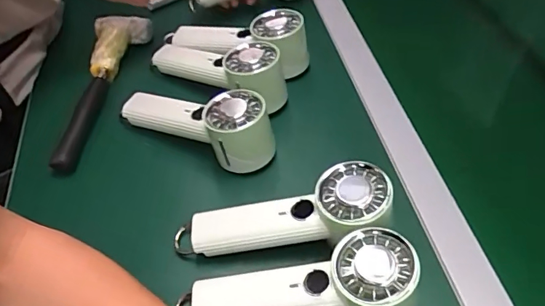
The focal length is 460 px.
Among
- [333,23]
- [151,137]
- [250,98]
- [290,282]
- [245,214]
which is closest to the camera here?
[290,282]

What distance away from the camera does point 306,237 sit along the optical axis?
401mm

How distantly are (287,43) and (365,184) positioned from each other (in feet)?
0.71

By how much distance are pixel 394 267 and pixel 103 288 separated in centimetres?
21.5

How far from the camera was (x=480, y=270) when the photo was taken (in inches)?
15.69

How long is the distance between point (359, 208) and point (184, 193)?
21.3cm

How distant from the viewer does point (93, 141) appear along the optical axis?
1.814 feet

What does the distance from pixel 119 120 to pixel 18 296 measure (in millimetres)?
243

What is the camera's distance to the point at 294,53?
21.74 inches

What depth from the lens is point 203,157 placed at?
19.52 inches

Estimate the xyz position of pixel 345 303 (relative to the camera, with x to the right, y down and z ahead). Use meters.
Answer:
(0.054, 0.111, 0.340)

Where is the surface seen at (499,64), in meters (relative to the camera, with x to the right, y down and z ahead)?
(0.505, -0.197, 1.027)

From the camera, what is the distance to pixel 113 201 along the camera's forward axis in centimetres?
53.9

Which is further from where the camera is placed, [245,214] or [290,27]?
[290,27]

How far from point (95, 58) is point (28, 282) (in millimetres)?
320

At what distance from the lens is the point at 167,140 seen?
0.52 m

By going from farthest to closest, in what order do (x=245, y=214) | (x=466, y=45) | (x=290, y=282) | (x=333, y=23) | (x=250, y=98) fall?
1. (x=466, y=45)
2. (x=333, y=23)
3. (x=250, y=98)
4. (x=245, y=214)
5. (x=290, y=282)

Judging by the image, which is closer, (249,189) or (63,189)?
(249,189)

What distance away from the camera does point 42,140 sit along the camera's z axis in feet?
1.92

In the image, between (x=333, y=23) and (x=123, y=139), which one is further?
(x=333, y=23)

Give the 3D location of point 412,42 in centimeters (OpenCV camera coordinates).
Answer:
(32.1, -25.3, 106.1)

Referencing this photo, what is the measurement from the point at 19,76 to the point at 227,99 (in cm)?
29.2

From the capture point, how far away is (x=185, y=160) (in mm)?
507
